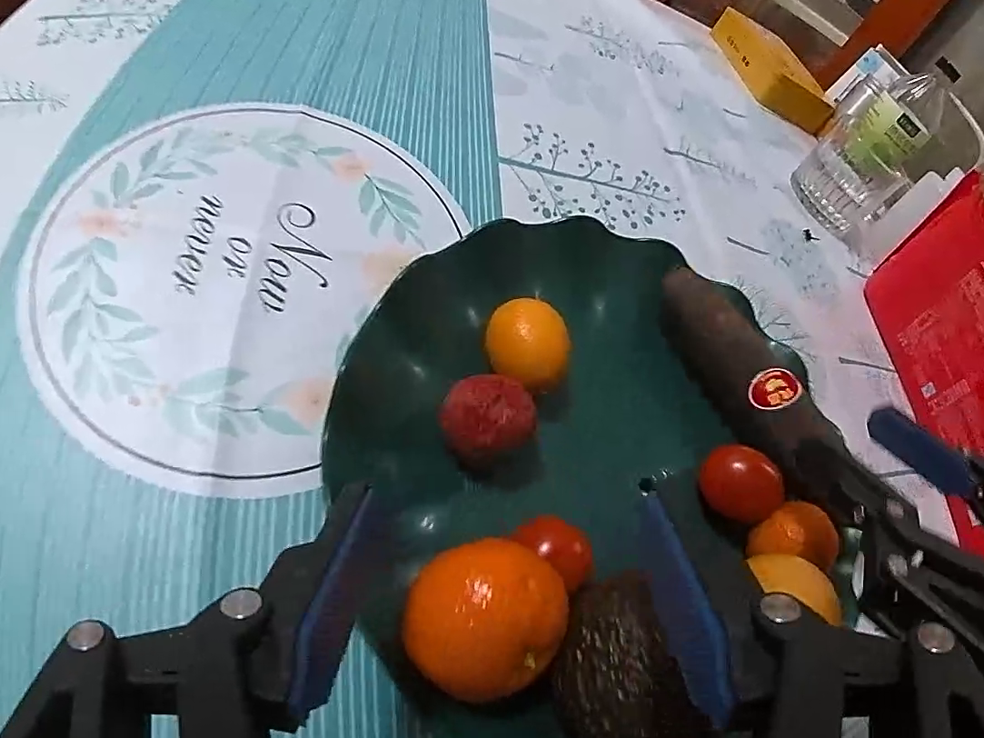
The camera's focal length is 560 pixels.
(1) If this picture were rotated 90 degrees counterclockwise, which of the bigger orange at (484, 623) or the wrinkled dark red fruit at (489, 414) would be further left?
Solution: the wrinkled dark red fruit
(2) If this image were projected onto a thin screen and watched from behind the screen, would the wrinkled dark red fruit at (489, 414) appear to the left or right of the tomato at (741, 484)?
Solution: right
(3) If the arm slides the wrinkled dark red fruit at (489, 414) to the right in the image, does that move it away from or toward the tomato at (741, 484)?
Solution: toward
